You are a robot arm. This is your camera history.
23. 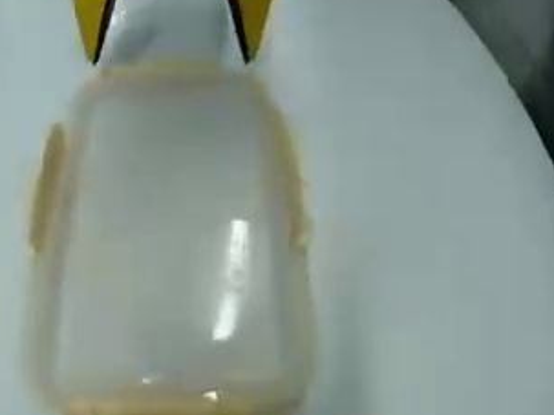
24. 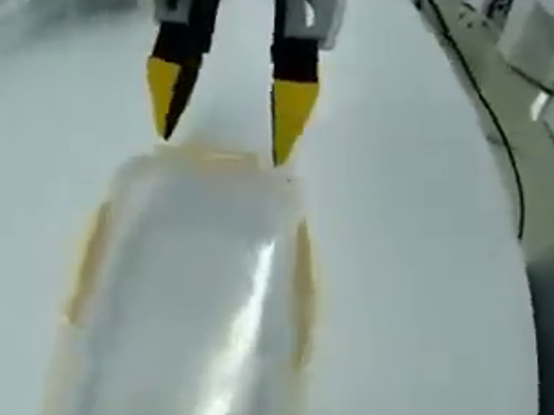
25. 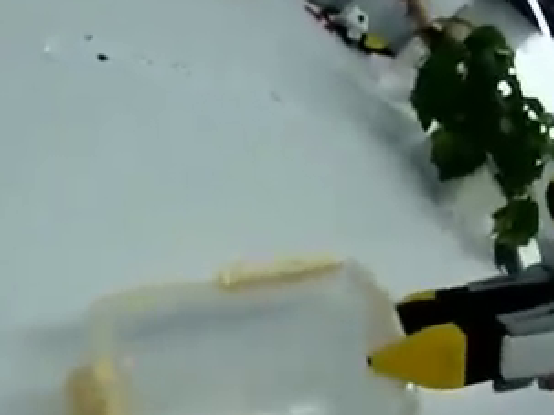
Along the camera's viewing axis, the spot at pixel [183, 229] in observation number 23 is 16.0 centimetres out.
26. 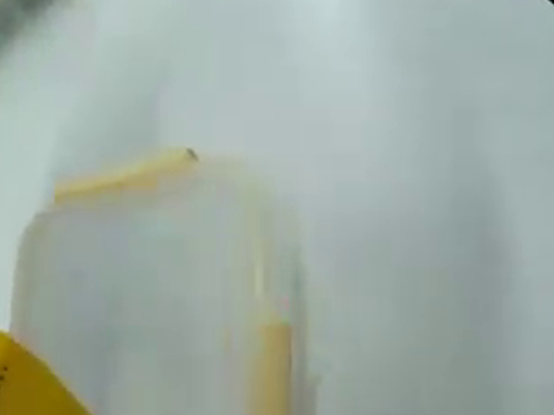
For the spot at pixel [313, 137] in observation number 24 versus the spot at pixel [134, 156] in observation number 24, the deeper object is the spot at pixel [313, 137] in observation number 24.
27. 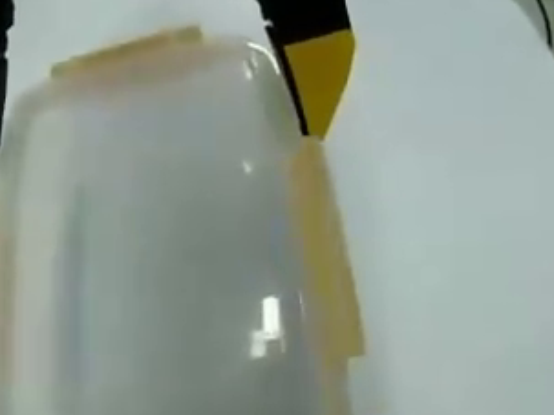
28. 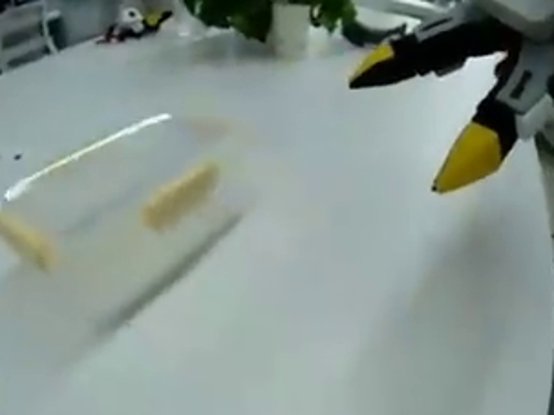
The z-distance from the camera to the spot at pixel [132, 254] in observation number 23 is 14.9 centimetres.
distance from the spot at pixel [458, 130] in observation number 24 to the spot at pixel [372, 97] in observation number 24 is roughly 11.7 centimetres
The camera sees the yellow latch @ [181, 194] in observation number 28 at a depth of 22.9 centimetres.
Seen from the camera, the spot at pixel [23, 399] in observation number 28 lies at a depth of 16.8 centimetres.
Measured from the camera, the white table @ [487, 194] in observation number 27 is 18.7 centimetres away.
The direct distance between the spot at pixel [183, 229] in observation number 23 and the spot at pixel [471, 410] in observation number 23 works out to 14.8 centimetres.
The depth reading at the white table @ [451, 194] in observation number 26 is 17.2 centimetres.
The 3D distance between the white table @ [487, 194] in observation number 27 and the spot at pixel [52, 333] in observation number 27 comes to 24.8 centimetres.
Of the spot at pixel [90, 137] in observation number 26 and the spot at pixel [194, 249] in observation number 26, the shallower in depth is the spot at pixel [194, 249] in observation number 26.
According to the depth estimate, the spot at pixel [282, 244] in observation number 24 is 28.2 centimetres from the camera.
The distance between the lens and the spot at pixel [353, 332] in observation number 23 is 14.6 centimetres.
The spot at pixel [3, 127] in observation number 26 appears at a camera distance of 30.2 centimetres.
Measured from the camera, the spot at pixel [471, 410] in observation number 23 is 13.4 centimetres away.
